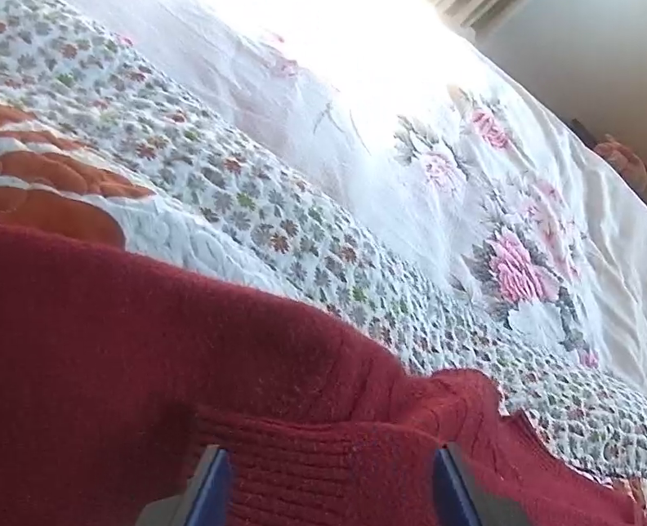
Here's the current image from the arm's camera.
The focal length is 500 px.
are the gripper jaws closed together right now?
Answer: no, they're apart
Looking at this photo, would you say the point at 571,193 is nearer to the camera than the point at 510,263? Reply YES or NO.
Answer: NO
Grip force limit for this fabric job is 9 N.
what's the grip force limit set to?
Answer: 9 N
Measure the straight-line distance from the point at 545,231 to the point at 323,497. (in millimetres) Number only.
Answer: 769
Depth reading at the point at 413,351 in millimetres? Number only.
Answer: 375
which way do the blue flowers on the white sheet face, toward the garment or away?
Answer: The large flowers on the white sheet are pink, not blue.
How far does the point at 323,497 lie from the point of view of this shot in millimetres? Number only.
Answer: 181
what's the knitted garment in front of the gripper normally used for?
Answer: wearing to keep warm
